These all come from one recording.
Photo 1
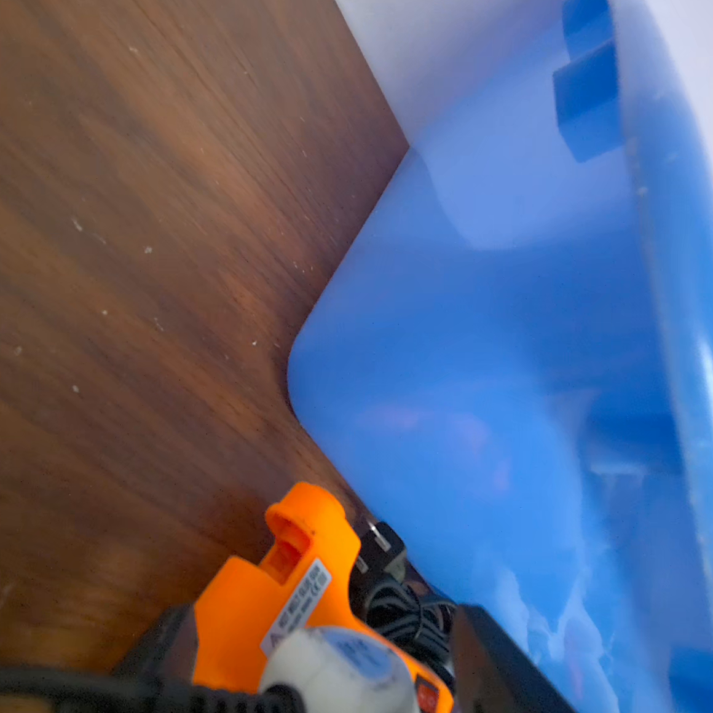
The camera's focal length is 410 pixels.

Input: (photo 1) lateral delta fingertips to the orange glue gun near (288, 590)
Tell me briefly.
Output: About 0.8 centimeters left.
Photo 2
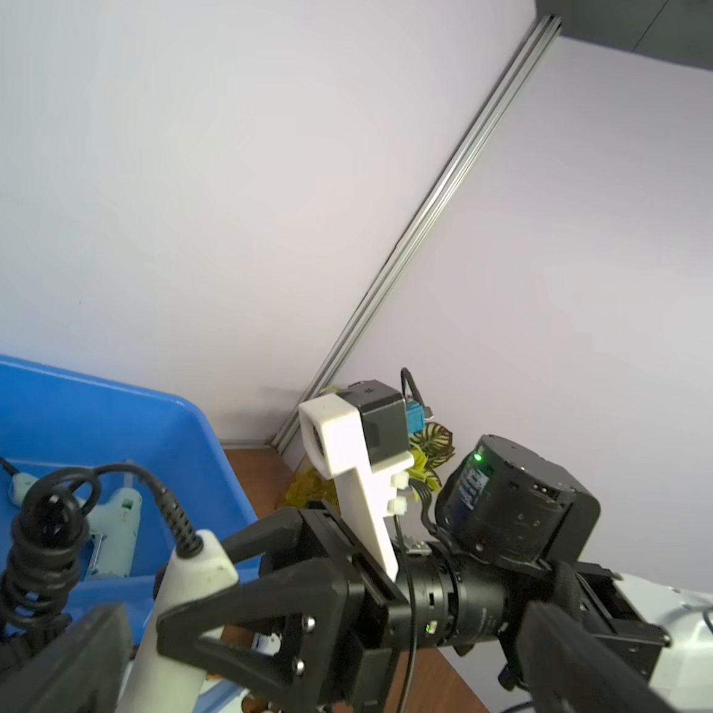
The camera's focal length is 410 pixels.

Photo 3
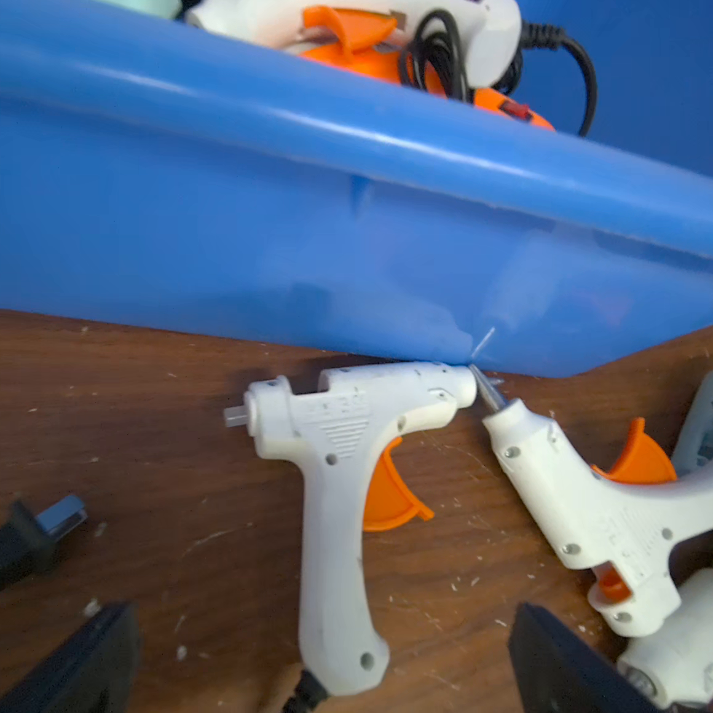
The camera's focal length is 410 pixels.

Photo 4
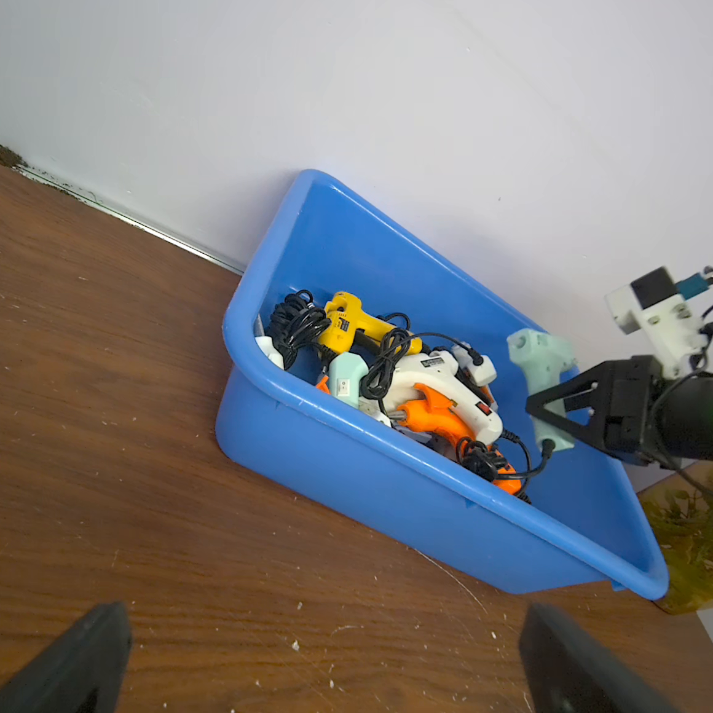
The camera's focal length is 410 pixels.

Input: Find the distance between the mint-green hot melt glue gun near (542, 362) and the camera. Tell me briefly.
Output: It's 40.9 centimeters away.
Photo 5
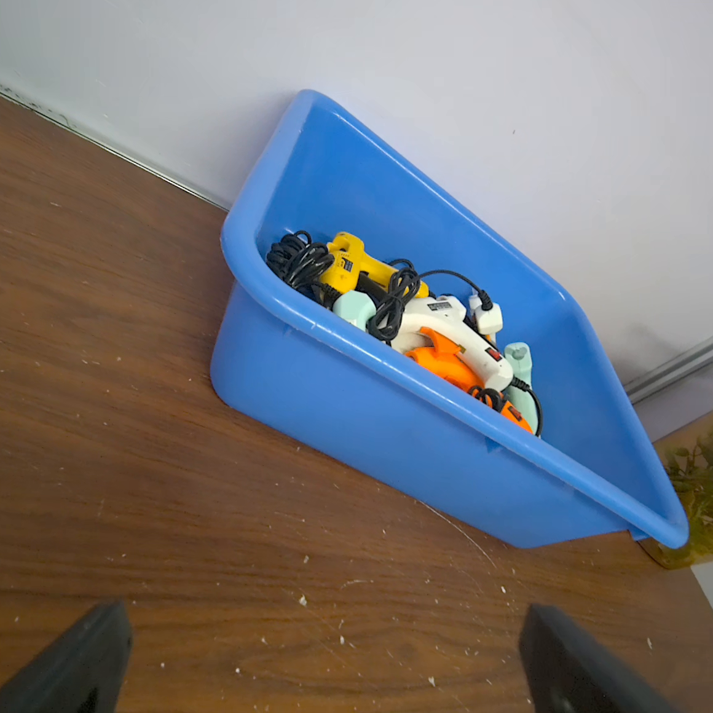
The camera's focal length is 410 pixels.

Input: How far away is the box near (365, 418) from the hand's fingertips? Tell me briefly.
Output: Looks like 18.0 centimeters.
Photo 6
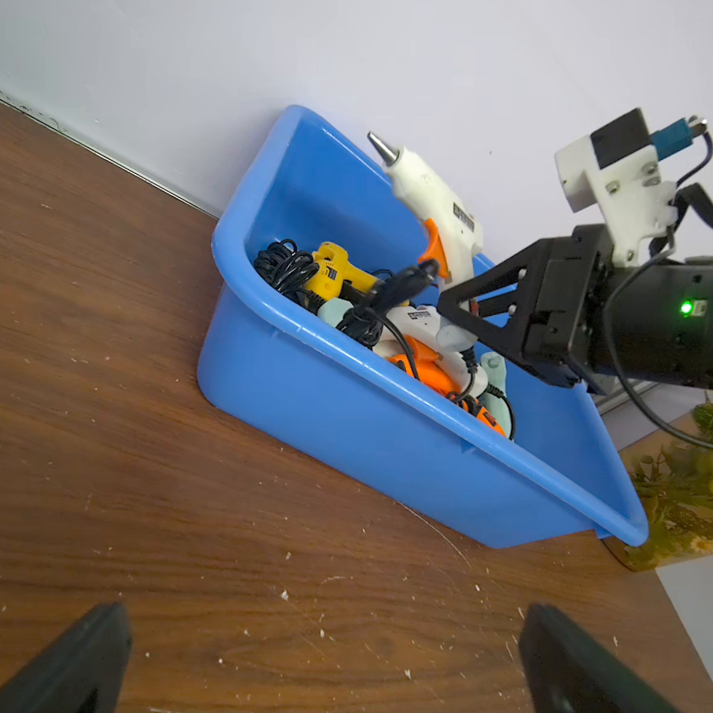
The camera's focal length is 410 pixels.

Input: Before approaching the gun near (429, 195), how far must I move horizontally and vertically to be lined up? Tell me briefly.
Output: 7.8 centimeters right and 6.3 centimeters up should do it.
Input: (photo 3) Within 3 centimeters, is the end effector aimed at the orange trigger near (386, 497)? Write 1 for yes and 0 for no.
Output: 0
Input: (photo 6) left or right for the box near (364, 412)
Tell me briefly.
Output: Going by the photo, right.
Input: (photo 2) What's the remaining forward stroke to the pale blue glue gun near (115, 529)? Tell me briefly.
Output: Approx. 27.6 centimeters.
